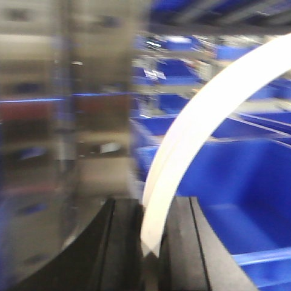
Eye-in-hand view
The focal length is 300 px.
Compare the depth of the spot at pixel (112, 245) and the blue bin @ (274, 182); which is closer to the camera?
spot at pixel (112, 245)
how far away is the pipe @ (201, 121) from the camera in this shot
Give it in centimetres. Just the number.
9.7
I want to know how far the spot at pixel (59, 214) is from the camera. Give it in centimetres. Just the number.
26.7
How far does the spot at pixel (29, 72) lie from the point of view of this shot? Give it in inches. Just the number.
9.6
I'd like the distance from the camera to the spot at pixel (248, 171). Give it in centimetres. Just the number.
68.8
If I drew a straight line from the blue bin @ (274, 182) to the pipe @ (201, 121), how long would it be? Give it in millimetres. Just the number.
660
